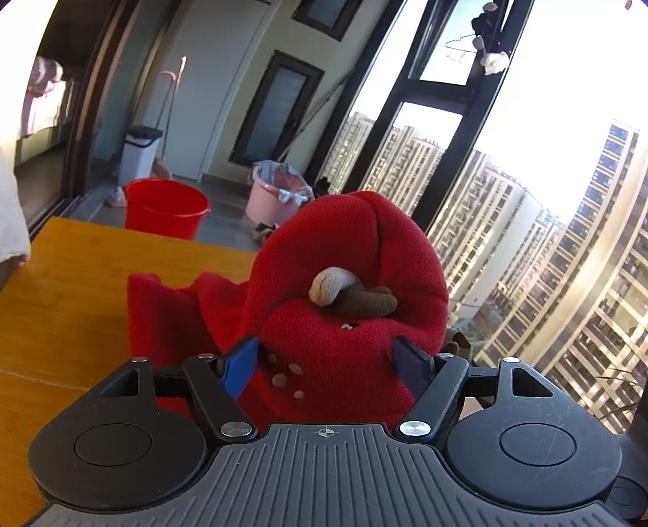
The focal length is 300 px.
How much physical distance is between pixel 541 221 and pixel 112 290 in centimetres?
125.2

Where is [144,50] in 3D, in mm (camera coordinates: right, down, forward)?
(-1256, -1505, 1418)

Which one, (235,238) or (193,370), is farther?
(235,238)

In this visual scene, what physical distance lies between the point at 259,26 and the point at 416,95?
1316 millimetres

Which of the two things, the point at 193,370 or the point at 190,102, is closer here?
the point at 193,370

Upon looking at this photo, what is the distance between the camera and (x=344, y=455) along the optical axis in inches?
2.20

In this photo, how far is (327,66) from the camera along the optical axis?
6.811ft

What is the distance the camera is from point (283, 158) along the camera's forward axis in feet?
7.947

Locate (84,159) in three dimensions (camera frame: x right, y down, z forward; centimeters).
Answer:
(-119.8, -53.3, 108.5)

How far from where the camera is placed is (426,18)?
1.339m

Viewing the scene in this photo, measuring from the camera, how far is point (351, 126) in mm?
2220

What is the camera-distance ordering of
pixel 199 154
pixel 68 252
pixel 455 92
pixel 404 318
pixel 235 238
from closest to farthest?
pixel 404 318
pixel 68 252
pixel 455 92
pixel 235 238
pixel 199 154

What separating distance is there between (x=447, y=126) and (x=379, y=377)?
157.1 cm

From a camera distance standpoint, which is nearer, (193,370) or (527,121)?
(193,370)

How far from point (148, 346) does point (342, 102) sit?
98.98 inches

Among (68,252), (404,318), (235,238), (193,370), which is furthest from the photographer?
(235,238)

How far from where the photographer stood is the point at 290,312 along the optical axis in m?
0.145

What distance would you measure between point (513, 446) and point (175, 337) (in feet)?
0.731

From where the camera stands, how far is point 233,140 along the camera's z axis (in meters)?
2.228

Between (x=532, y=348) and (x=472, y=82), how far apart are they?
1166 millimetres

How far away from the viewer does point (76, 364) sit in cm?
18.0

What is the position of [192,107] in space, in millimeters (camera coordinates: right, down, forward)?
(-999, -1209, 1909)

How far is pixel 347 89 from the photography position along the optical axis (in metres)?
2.200
